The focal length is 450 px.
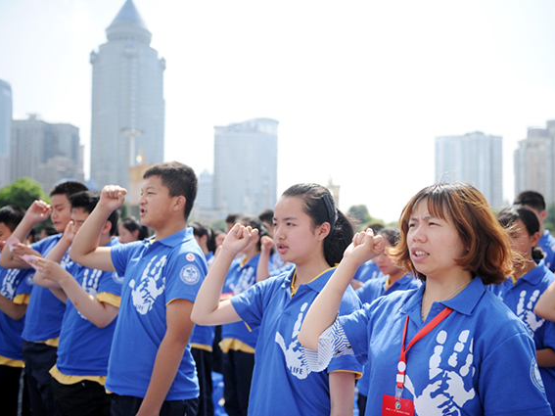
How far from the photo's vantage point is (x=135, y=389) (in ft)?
7.32

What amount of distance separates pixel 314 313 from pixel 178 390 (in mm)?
1090

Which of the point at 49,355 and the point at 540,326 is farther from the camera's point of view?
the point at 49,355

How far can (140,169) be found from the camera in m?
32.5

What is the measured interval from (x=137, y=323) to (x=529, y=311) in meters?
2.24

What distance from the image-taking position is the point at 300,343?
5.39 ft

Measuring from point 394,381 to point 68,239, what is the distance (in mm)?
2433

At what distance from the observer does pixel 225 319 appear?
206cm

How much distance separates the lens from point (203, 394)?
379 cm

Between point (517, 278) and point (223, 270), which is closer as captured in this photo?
point (223, 270)

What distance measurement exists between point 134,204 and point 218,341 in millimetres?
27073

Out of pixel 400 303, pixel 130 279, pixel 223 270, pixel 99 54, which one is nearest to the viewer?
pixel 400 303

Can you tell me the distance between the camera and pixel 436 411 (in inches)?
51.5

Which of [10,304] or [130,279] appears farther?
[10,304]

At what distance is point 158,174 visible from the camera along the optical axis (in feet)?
8.46

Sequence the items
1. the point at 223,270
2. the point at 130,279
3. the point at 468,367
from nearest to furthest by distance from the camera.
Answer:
the point at 468,367, the point at 223,270, the point at 130,279

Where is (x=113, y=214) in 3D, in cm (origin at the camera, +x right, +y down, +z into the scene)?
(-121, 5, 331)

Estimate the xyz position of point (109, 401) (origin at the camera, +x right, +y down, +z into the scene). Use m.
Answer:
(-1.05, 1.21, 2.81)

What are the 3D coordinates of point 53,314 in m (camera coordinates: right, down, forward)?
(-1.65, 0.78, 3.31)

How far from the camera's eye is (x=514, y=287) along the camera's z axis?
2862mm

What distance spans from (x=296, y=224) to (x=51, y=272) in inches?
61.1

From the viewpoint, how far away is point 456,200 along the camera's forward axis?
1472mm

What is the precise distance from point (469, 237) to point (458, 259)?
8cm
